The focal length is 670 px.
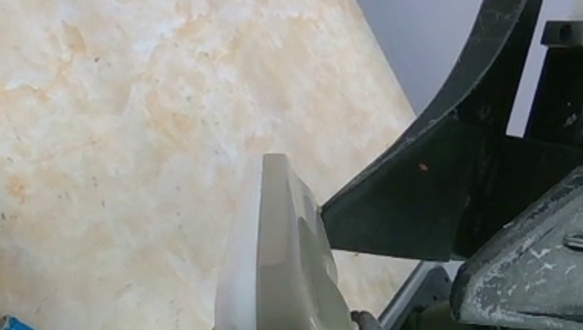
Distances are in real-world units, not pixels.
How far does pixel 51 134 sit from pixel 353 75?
0.384 m

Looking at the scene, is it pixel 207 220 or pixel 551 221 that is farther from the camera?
pixel 207 220

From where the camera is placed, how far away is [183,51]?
480 millimetres

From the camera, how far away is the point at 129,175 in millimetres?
393

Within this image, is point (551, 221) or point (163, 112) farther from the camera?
point (163, 112)

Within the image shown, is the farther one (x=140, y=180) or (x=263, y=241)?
(x=140, y=180)

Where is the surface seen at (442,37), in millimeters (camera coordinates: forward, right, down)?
(774, 172, -143)

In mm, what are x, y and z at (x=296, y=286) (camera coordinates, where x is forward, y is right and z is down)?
(95, 1, 18)

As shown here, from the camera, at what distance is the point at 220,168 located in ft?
1.510

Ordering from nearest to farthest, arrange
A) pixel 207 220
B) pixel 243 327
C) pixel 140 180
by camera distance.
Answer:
pixel 243 327, pixel 140 180, pixel 207 220

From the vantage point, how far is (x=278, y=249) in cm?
10.1

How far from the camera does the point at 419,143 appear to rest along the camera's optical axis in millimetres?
219

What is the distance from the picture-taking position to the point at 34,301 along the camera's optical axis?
311mm

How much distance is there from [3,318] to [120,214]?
0.096 m

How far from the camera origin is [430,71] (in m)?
0.790

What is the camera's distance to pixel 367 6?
804 mm

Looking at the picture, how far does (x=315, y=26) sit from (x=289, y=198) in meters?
0.560

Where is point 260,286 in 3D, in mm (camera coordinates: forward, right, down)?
(95, -5, 18)

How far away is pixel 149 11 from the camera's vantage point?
47.0 cm

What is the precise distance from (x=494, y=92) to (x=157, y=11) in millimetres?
304

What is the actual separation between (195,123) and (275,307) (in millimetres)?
373

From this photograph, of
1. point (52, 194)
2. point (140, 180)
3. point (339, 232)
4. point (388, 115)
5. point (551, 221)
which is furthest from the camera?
point (388, 115)

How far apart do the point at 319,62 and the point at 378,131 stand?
97 millimetres
